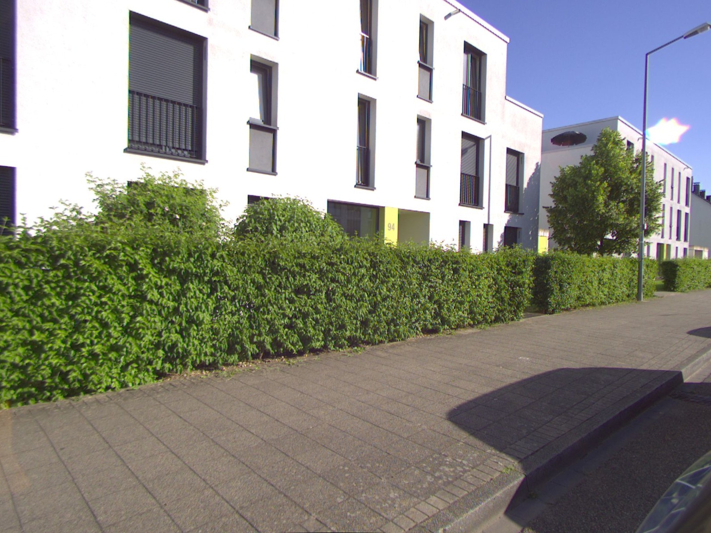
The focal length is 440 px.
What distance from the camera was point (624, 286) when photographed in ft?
48.7

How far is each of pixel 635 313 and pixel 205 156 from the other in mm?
10905

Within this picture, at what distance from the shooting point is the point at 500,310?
9450 mm

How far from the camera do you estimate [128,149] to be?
749cm

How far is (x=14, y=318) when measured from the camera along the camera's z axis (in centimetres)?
360

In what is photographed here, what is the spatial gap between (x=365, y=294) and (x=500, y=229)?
1124 cm

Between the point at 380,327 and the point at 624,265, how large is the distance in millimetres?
11417

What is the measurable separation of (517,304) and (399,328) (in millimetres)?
3837

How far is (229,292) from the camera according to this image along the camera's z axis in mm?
4963

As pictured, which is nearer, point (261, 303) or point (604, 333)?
point (261, 303)

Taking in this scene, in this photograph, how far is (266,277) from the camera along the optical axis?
5.34m

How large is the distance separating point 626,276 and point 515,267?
771cm

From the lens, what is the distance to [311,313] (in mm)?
5844

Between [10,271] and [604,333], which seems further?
[604,333]

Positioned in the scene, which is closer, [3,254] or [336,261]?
[3,254]

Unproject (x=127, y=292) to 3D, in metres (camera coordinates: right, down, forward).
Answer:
(-2.21, 0.24, 4.17)

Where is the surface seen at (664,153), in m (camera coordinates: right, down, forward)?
(21.21, -7.50, 31.26)

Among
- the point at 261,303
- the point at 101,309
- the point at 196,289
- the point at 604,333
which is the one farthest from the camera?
the point at 604,333

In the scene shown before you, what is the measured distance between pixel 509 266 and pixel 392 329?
11.9ft

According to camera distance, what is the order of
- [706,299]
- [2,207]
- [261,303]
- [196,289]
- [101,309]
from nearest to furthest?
[101,309], [196,289], [261,303], [2,207], [706,299]

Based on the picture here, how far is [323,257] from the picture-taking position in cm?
575

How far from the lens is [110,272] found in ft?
13.4

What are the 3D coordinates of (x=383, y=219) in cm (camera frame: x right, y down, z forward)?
(75, -125, 1217)
